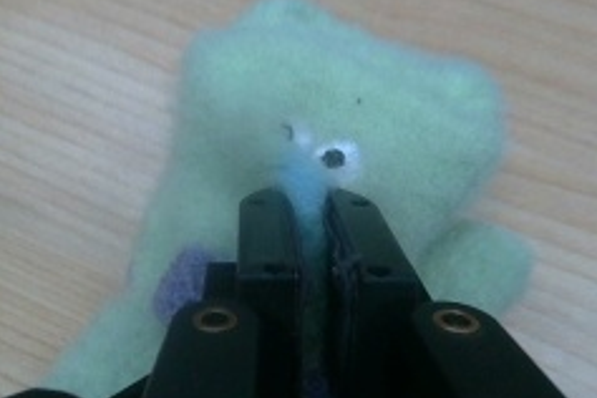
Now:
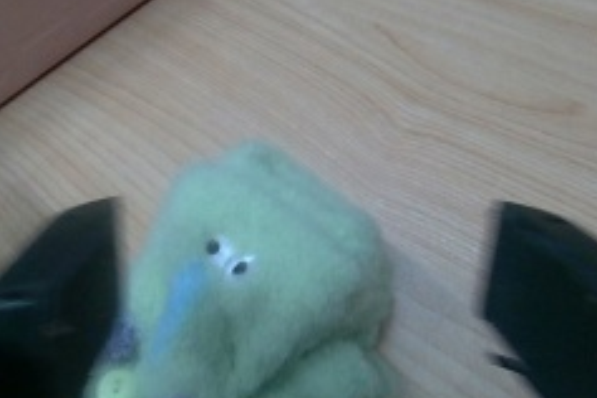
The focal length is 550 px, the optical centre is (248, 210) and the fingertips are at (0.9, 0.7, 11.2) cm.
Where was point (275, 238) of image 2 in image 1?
[377, 110]
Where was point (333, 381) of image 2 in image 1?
[474, 267]
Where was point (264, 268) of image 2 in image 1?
[373, 155]
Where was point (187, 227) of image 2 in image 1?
[252, 110]
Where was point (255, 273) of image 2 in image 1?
[362, 162]
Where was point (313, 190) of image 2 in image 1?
[386, 43]
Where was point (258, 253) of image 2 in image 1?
[357, 134]
